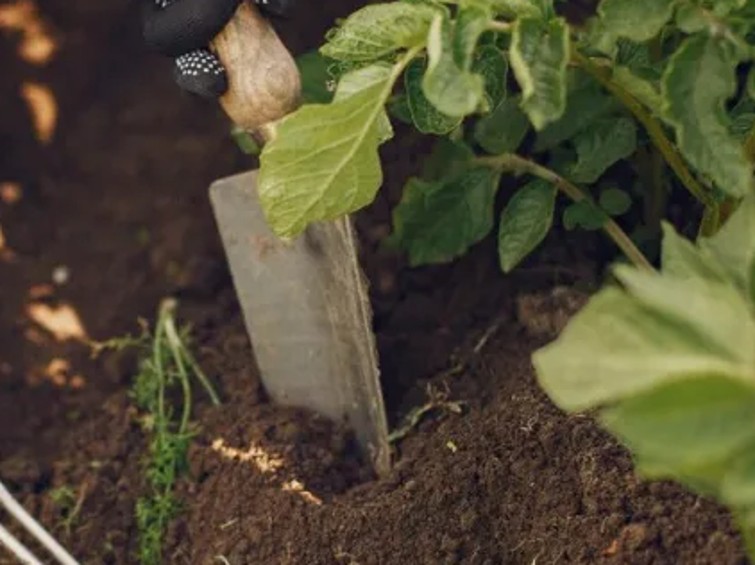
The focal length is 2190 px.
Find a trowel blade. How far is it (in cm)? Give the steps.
Location: (306, 315)
Edge pixels: (235, 176), (385, 472)
Span in the image = sqrt((385 - 235)^2 + (472 - 176)^2) = 332 px
Real span: about 15.3 cm
Depth = focal length * real span / span in the image = 2190 * 15.3 / 332 = 100.9 cm
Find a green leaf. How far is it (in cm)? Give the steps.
Location: (644, 345)
Edge pixels: (535, 372), (752, 320)
Span in the image = sqrt((752 - 535)^2 + (372 - 320)^2) = 223 px
Real span: about 7.2 cm
Depth = focal length * real span / span in the image = 2190 * 7.2 / 223 = 70.7 cm
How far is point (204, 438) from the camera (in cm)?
104.6
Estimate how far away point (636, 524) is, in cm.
88.3
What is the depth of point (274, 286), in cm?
101.3
